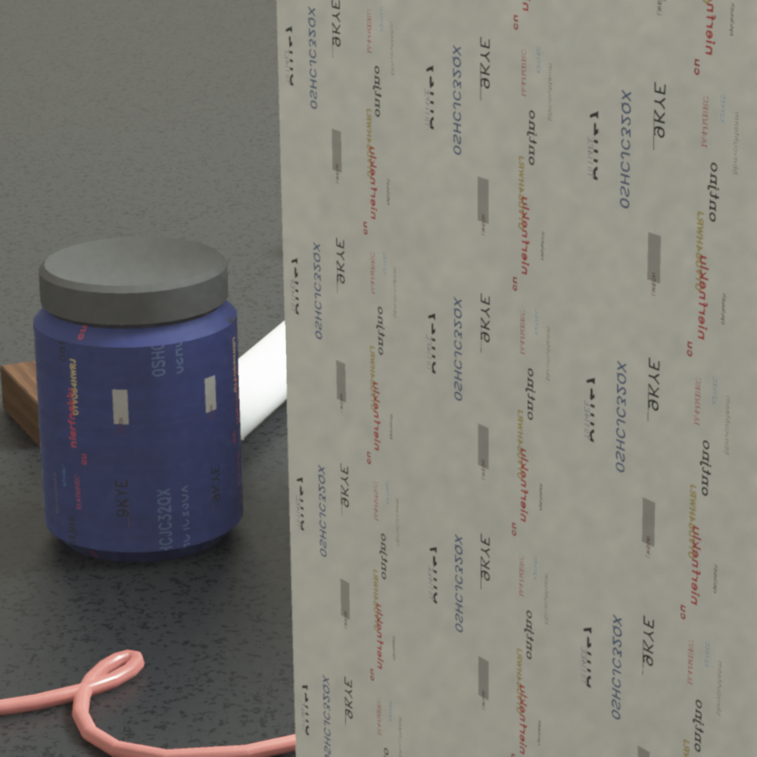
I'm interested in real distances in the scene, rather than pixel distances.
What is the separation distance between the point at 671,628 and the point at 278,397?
0.468 metres

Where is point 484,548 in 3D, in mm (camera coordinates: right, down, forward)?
(25, 41, 638)

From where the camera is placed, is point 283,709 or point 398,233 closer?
point 398,233

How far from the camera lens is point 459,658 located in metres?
0.656

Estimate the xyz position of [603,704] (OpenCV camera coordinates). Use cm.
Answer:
(5.2, 7.5, 61.0)

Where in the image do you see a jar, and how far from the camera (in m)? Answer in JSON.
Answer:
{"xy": [138, 398], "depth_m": 0.887}

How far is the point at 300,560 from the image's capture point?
0.711 m

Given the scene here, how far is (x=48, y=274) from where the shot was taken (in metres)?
0.894

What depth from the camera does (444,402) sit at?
639 mm

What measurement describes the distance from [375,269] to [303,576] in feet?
0.331

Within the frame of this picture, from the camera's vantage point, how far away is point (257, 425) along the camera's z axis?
102.1 cm

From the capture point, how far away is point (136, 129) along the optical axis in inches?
60.15

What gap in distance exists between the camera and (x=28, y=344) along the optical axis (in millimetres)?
1146

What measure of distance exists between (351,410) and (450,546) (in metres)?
0.049

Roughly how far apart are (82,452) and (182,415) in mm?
37

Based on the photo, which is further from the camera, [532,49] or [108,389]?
[108,389]

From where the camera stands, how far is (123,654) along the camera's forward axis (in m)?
0.829

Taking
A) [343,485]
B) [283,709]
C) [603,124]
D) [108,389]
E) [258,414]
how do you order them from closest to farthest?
[603,124] → [343,485] → [283,709] → [108,389] → [258,414]
